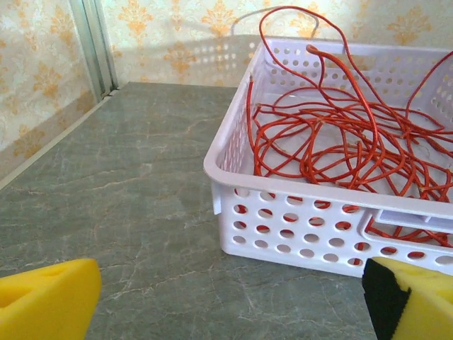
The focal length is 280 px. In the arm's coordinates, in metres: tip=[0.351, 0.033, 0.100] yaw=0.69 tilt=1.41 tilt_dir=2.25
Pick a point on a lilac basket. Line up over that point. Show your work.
Lilac basket: pixel (283, 227)
Going straight down, the gripper lands: below the picture
Offset right in the picture: about 0.035 m
Offset up in the picture: about 0.060 m
Picture right, in the arm's axes = (cos(yaw), sin(yaw)) = (cos(0.69), sin(0.69)) = (0.771, 0.637)
Picture up, in the arm's axes = (-sin(yaw), cos(yaw)) = (-0.637, 0.771)
Move = offset right * picture right + offset up * picture up = 0.035 * (0.771, 0.637) + 0.060 * (-0.637, 0.771) = (-0.011, 0.069) m
New position = tip + move = (0.351, 0.033) + (-0.011, 0.069) = (0.340, 0.102) m
Length of the move = sqrt((-0.011)^2 + 0.069^2) = 0.070 m
Lined up to begin with (within 0.02 m)? 0.070 >= 0.02, so no
